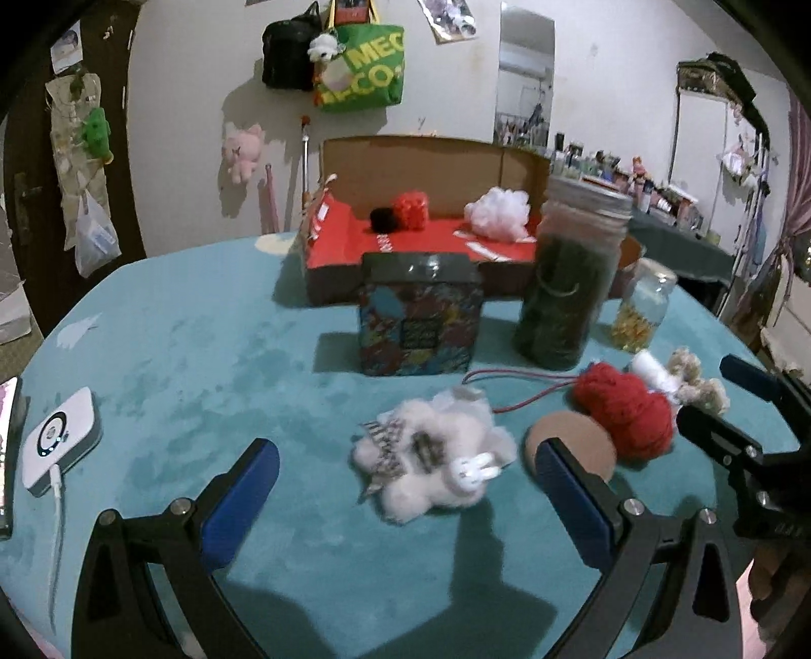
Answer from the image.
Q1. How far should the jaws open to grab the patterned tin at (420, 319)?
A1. 6.6 centimetres

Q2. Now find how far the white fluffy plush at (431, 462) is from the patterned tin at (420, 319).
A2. 7.7 centimetres

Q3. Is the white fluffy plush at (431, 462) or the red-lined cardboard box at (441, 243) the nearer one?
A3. The white fluffy plush

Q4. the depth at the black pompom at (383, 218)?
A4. 38.7 centimetres

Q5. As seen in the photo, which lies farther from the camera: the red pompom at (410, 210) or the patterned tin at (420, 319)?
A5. The red pompom

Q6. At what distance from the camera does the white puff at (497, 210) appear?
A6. 38.2 centimetres

